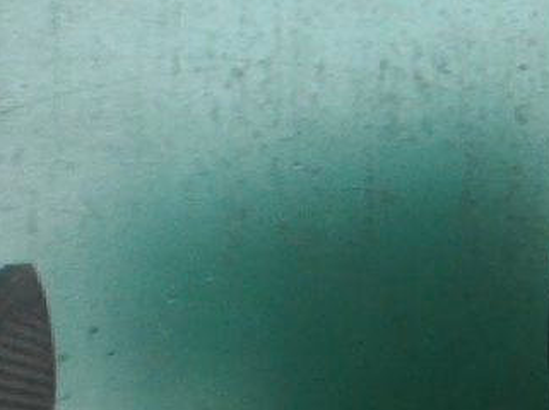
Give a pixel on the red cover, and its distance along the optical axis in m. There isn't a red cover in this view.
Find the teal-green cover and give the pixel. (300, 35)
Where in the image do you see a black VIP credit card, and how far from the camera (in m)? I don't see any black VIP credit card in this image.
